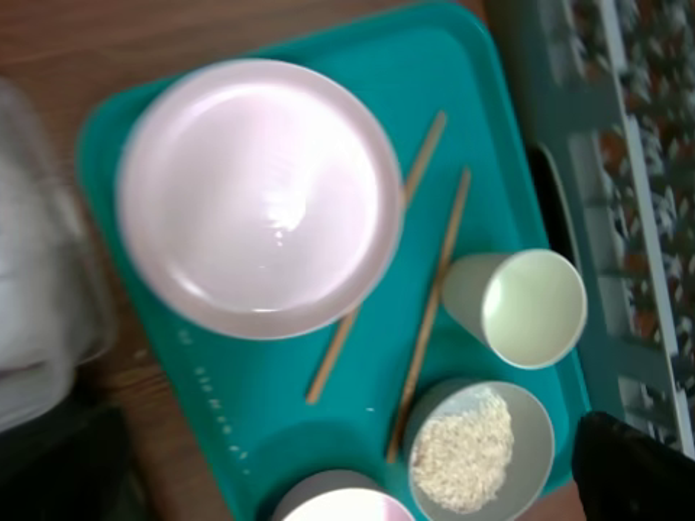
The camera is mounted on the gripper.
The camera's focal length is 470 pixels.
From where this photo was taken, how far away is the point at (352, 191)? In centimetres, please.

34.5 centimetres

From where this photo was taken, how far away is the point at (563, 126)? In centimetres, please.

32.7 centimetres

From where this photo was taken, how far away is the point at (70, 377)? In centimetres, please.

31.3 centimetres

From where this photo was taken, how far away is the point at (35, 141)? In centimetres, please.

29.8 centimetres

